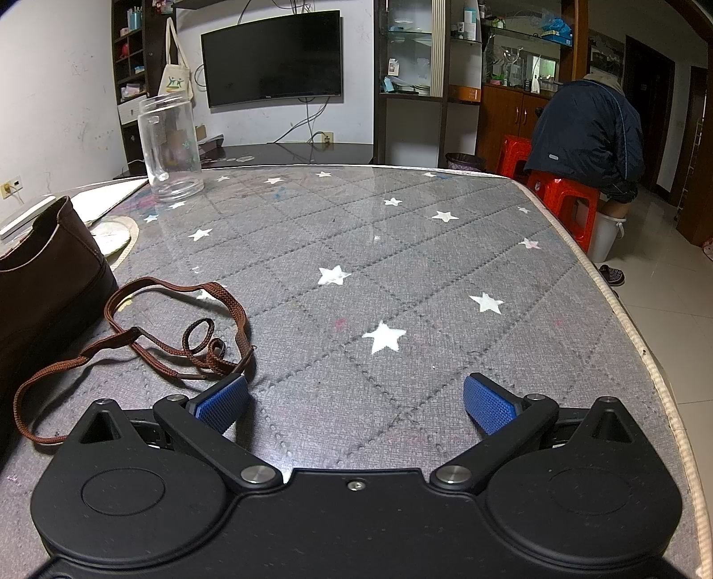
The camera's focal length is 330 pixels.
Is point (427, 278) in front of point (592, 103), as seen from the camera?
yes
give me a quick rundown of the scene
A black gripper with blue pads is open over a table with a grey, star-patterned quilted cover. A brown item with a long cord and a clear jar are on the left side of the table. Behind it are a wall-mounted TV, shelving, and someone in a dark jacket near red stools.
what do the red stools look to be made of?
Plastic, by the look of it.
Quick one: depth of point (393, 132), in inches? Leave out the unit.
77
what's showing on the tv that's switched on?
Nothing, the screen is dark.
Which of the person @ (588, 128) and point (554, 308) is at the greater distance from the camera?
person @ (588, 128)
